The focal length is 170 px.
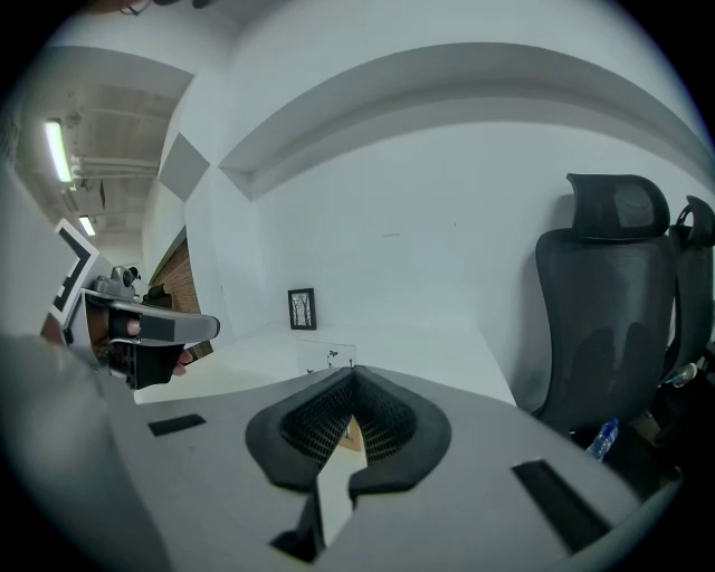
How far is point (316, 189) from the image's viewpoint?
52.1 centimetres

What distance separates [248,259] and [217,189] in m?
0.322

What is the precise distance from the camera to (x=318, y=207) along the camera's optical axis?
1.741 feet

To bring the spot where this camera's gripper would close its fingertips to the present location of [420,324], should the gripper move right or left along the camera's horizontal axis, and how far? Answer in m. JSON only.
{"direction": "right", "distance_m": 0.198}

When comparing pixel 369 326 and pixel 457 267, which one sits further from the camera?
pixel 369 326

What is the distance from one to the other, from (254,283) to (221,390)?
1.540 ft

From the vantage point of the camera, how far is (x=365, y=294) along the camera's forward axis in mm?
523

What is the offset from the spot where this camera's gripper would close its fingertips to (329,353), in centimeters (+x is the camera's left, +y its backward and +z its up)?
(2.5, -8.9, -3.1)

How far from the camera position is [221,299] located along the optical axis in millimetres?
555

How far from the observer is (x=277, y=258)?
2.115 feet

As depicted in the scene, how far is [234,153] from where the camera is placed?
1.534 feet

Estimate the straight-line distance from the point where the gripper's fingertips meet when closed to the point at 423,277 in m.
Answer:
0.396

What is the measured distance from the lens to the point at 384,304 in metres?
0.503

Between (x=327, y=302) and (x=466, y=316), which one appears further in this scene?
(x=327, y=302)

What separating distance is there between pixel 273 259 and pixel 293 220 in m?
0.188

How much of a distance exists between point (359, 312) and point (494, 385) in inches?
16.01

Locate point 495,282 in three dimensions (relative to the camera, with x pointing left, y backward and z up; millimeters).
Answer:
(-365, -368, 6)

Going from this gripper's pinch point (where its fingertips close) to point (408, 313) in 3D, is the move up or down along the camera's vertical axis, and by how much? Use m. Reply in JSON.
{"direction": "down", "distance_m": 0.033}

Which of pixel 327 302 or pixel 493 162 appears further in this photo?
pixel 327 302

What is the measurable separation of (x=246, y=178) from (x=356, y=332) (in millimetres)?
823

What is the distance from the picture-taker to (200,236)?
0.572m

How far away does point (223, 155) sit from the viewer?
0.466 m

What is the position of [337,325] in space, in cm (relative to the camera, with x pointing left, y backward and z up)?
(6.2, -58.6, -14.7)

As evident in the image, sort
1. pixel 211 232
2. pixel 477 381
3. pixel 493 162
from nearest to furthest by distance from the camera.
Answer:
pixel 477 381
pixel 493 162
pixel 211 232

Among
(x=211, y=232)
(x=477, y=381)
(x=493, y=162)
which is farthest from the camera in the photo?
(x=211, y=232)

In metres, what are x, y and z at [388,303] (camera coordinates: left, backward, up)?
(-0.098, -0.498, -0.057)

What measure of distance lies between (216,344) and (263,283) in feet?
1.432
